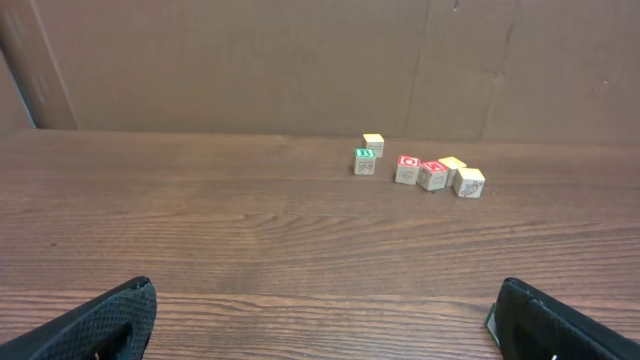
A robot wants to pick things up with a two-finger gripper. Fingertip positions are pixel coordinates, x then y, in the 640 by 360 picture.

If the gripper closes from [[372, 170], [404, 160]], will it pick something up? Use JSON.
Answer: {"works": false, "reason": "finger_hits_object"}

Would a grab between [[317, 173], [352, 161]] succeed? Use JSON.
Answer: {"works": false, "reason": "finger_hits_object"}

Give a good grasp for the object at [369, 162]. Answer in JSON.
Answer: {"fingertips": [[346, 166], [379, 167]]}

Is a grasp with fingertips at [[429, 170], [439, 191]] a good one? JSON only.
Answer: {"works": true}

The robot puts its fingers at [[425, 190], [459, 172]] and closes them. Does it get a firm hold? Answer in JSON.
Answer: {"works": true}

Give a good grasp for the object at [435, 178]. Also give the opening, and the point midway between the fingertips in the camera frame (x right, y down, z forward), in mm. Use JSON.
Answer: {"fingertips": [[392, 167], [444, 191]], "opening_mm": 90, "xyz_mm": [140, -3, 476]}

